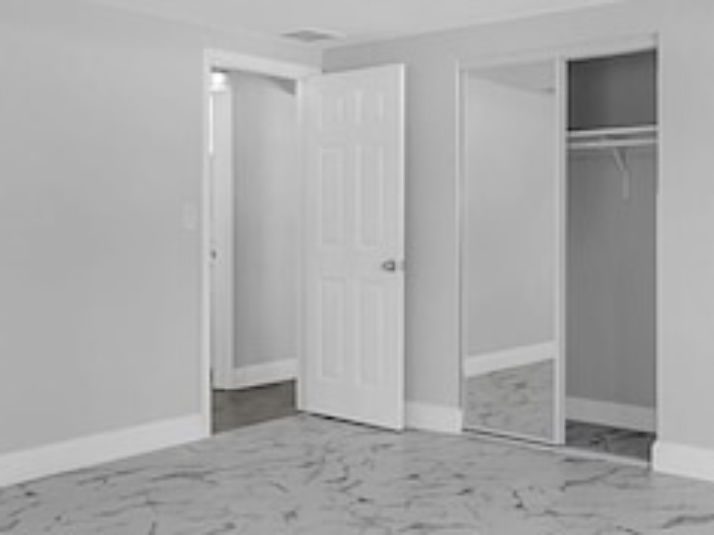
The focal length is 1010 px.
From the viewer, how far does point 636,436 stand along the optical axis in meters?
5.77

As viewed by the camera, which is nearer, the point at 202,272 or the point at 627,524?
the point at 627,524

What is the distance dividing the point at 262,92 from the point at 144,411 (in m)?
3.05

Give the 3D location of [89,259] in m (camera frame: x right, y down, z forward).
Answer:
(-1.34, -0.04, 5.19)

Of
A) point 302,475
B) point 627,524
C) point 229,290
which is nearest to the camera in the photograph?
point 627,524

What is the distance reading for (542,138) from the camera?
5595 mm

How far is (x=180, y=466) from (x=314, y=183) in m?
2.02

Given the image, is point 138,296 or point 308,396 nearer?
point 138,296

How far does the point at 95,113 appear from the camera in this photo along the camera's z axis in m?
5.20

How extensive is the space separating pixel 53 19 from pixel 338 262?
2199 mm

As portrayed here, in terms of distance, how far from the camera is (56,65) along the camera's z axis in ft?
16.5

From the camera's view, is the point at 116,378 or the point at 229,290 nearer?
the point at 116,378

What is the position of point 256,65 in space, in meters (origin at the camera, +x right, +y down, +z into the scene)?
(-0.59, -1.22, 6.07)

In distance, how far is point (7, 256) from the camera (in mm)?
4860

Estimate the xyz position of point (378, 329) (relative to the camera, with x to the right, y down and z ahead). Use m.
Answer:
(0.14, 0.37, 6.03)

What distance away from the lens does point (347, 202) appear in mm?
6146

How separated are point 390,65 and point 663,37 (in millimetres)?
1713

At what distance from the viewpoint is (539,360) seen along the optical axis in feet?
18.6

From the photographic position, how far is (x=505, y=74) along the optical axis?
18.6 feet

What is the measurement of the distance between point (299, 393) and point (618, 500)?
256 centimetres

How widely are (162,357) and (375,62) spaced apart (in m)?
2.17

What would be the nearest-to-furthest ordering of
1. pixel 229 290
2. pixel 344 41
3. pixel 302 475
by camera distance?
pixel 302 475 → pixel 344 41 → pixel 229 290

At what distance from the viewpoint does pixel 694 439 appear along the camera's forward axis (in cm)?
481
